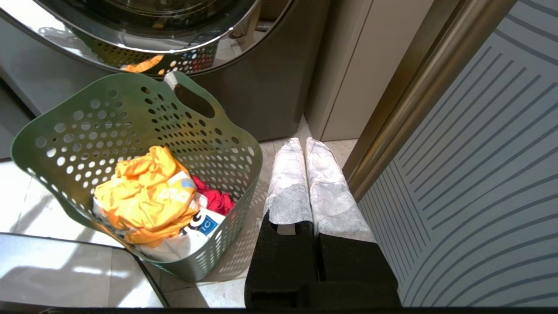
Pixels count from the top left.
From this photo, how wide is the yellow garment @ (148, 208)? 19.8 cm.
